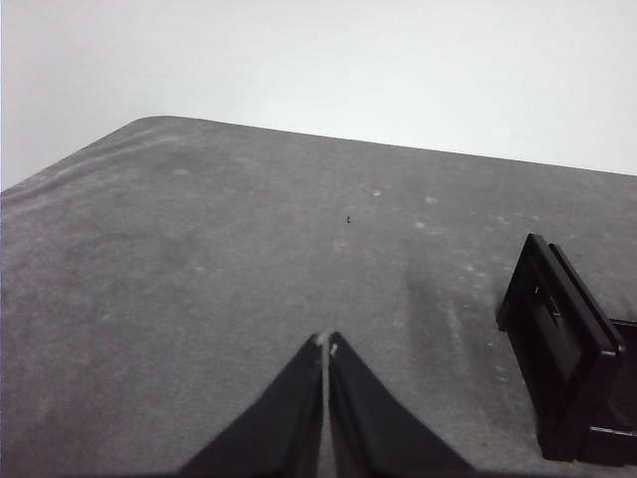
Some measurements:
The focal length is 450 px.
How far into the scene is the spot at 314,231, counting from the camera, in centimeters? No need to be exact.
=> approximately 45 cm
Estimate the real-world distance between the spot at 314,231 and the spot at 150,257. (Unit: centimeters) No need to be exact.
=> approximately 15 cm
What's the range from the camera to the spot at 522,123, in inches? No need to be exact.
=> approximately 27 in
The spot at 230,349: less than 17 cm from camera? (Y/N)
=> N
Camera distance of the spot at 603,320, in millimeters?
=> approximately 233 mm
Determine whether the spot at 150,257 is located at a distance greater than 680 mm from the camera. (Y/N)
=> N
